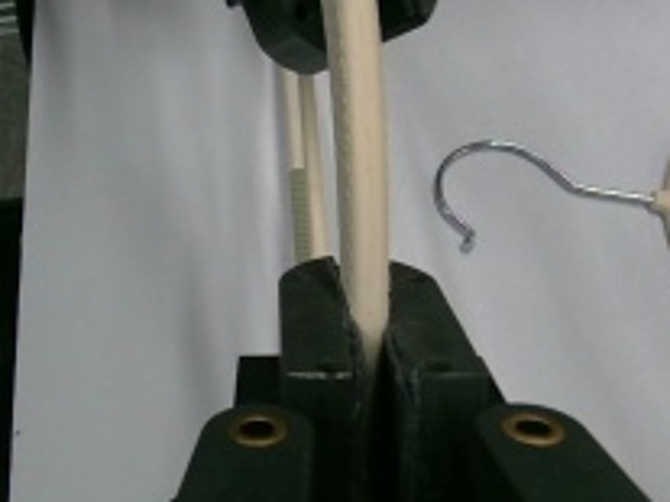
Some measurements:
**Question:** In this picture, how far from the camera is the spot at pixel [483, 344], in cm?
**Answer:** 22.5 centimeters

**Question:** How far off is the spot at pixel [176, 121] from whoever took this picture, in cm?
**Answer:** 27.7 centimeters

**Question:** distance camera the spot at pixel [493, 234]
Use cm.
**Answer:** 25.1 centimeters

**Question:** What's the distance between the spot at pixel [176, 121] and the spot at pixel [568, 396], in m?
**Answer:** 0.175 meters

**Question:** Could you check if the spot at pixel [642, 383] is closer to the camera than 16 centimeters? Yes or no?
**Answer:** No

